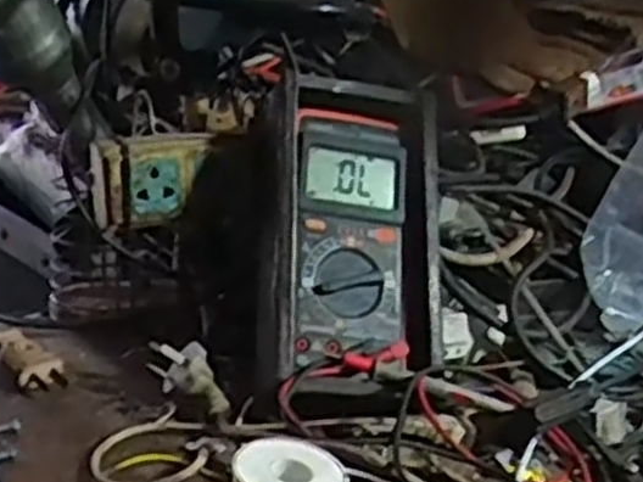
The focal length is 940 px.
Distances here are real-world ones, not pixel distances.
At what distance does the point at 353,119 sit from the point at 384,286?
0.358 feet

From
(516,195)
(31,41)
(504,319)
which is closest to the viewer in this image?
(31,41)

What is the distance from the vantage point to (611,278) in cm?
67.6

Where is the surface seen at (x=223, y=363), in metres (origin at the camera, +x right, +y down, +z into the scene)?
(-0.064, 0.080, 0.622)

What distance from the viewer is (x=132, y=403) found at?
1.799ft

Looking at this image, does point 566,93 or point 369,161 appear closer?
point 369,161

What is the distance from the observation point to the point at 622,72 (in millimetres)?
885

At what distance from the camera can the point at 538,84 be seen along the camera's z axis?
2.730ft

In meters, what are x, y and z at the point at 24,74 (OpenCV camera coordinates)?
(-0.179, -0.100, 0.575)

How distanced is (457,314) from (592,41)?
1.290 ft

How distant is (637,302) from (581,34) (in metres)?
0.327

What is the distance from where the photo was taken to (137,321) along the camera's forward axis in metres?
0.643

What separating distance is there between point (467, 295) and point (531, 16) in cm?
38.3

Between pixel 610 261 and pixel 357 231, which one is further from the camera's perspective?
pixel 610 261

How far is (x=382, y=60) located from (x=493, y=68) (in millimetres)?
102

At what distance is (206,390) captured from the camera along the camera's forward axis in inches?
21.47

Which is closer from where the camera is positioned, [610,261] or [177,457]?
[177,457]

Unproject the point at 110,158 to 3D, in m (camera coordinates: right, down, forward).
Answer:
(-0.129, -0.050, 0.580)

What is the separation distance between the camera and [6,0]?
537 mm

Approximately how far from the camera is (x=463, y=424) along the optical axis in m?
0.542

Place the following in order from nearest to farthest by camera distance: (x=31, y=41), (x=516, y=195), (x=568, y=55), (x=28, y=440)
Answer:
(x=28, y=440)
(x=31, y=41)
(x=516, y=195)
(x=568, y=55)

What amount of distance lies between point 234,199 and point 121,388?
16.4 cm

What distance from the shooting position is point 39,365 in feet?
1.821
